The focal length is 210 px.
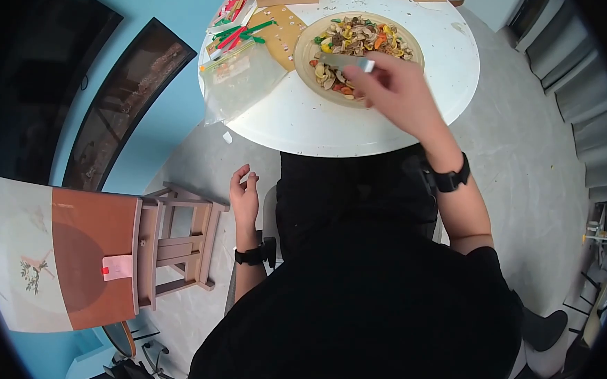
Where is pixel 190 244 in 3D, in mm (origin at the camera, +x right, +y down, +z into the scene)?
(-596, 291, 987)

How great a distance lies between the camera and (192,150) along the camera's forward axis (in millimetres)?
1241

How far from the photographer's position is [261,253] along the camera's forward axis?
18.08 inches

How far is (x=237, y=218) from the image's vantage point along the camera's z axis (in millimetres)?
442

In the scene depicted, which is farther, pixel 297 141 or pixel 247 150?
pixel 247 150

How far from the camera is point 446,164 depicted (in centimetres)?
23.0

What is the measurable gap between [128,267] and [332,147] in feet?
2.819

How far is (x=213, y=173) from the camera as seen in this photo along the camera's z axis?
1208 mm

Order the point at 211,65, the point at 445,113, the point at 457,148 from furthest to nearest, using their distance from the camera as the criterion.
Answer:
the point at 211,65
the point at 445,113
the point at 457,148

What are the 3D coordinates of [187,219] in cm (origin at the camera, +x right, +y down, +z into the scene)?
(-86.3, 21.8, 141.2)

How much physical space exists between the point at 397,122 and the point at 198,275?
1.274m

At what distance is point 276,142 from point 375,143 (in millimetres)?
212

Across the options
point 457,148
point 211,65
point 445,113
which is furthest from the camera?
point 211,65

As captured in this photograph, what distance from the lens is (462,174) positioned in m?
0.228

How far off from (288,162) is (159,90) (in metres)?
0.857

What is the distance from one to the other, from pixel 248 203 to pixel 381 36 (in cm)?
44.6

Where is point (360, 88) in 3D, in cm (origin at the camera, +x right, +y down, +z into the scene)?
(6.6, -11.8, 22.1)

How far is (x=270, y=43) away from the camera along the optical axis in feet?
1.603

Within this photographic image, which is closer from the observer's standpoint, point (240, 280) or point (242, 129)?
point (240, 280)

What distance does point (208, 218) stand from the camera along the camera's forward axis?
42.48 inches

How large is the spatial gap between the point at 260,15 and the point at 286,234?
2.324 feet

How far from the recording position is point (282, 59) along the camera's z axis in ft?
1.552

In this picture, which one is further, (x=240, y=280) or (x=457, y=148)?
(x=240, y=280)
